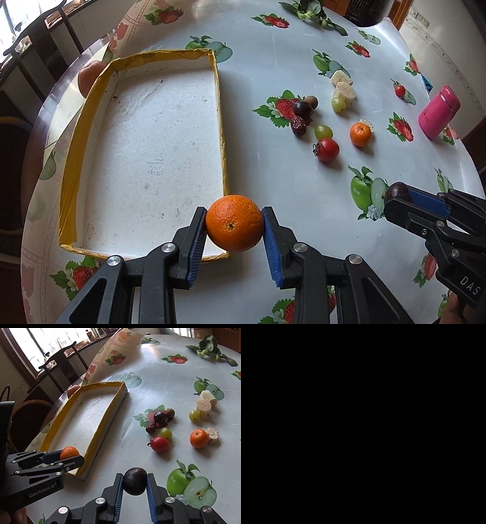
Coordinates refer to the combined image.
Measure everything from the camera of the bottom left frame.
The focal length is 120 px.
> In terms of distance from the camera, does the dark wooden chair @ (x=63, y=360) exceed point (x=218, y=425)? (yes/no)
Yes.
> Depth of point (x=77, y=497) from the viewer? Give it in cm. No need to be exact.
22
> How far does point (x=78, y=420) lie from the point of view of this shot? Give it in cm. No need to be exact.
39
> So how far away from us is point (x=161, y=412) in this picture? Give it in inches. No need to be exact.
10
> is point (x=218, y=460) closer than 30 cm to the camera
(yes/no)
Yes.
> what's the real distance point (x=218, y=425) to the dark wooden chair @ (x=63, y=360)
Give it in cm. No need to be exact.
138
